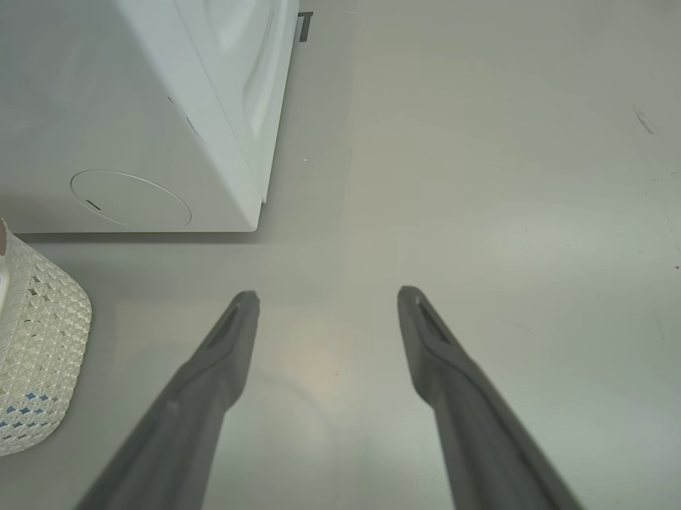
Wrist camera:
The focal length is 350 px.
**Question:** Looking at this photo, what's the depth of the washing machine at (179, 142)? Answer in mm. Just the number.
**Answer:** 246

**Question:** Need to know the nearer one: point (581, 76) or the round panel at (131, 197).
**Answer:** round panel at (131, 197)

**Question:** quick check: point (499, 154) or point (530, 417) closer to cam?
**Answer:** point (530, 417)

**Question:** Estimate how far from the lens point (522, 364) is. Answer in mm. Just the number.
**Answer:** 320

**Question:** Find the distance between point (614, 457) and the camera. Answer in mm. Just the number.
**Answer:** 284

**Question:** depth of point (438, 52)
Answer in mm. Just the number.
**Answer:** 503

**Question:** Say the depth of point (436, 481). Answer in mm. Just the number.
**Answer:** 288

